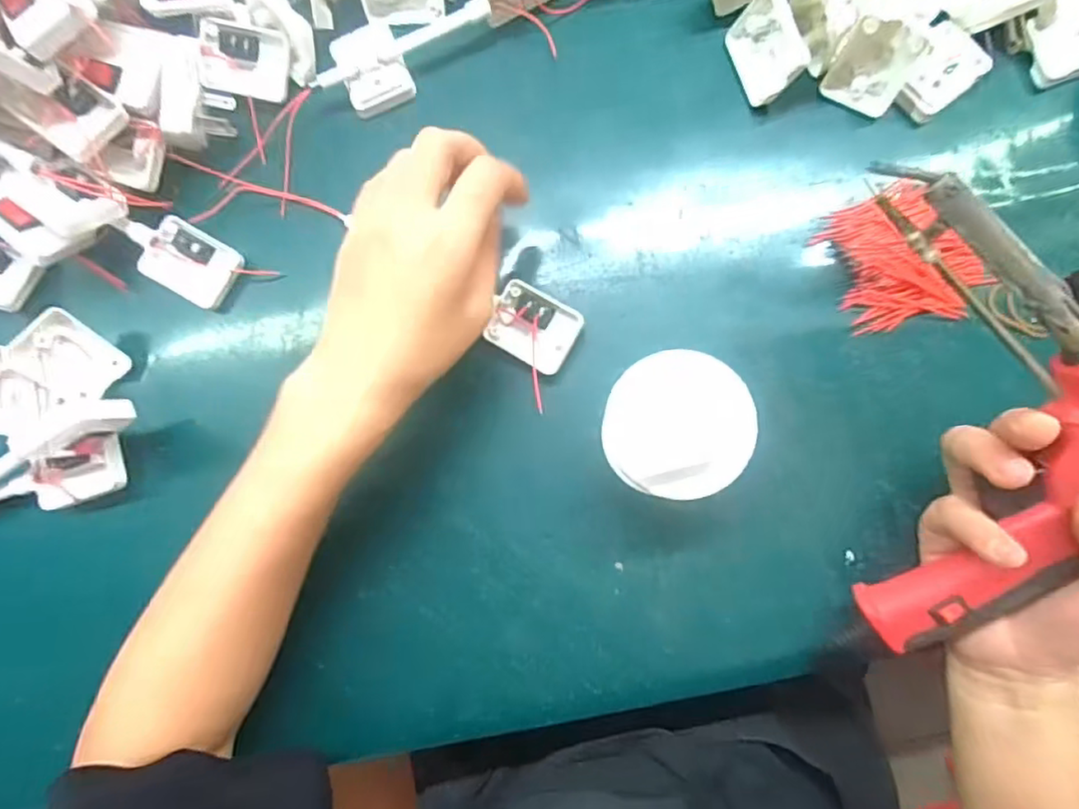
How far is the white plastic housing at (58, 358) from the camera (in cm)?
34.6
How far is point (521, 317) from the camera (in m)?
0.336
